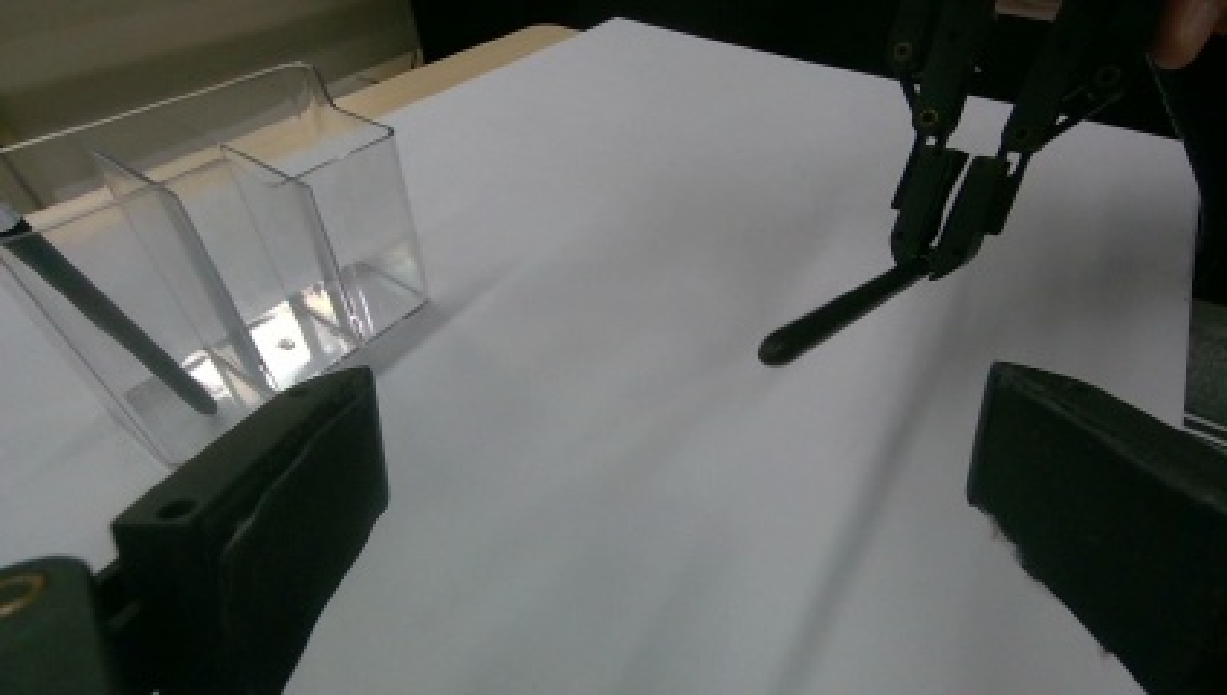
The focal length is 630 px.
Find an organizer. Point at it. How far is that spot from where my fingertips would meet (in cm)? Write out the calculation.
Where the fingertips would meet: pixel (668, 389), depth ≈ 11.4 cm
Organizer: pixel (215, 262), depth ≈ 20.7 cm
Forward = object depth − fingertip depth = 20.7 − 11.4 = 9.3 cm
Right of the fingertips ≈ -14.2 cm
Down from the fingertips ≈ -3.6 cm
Total distance = √(forward² + right² + down²) = √(9.3² + (-14.2)² + (-3.6)²) = 17.4 cm
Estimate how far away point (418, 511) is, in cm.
22.0
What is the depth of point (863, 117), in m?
0.469
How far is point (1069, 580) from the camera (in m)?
0.074
